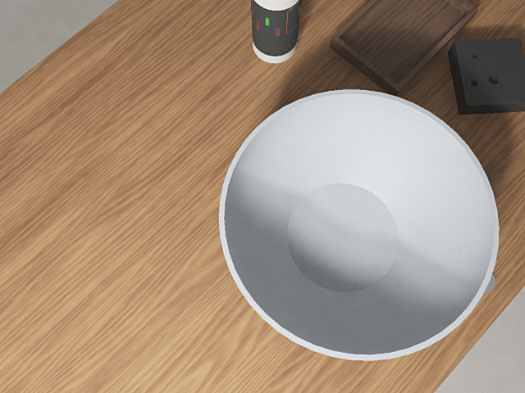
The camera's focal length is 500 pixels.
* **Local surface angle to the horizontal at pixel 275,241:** 40°
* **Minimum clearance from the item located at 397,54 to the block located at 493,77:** 0.6 cm
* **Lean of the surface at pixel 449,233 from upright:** 37°
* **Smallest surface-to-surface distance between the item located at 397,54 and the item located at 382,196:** 7.6 cm
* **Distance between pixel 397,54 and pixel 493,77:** 11.3 cm
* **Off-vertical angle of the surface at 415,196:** 46°
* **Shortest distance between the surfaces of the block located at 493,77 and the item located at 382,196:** 9.6 cm
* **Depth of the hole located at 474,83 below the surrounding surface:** 0.4 cm
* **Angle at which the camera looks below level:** 74°
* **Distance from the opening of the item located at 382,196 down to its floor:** 9.5 cm
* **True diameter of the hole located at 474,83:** 0.8 cm
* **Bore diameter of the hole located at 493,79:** 1.1 cm
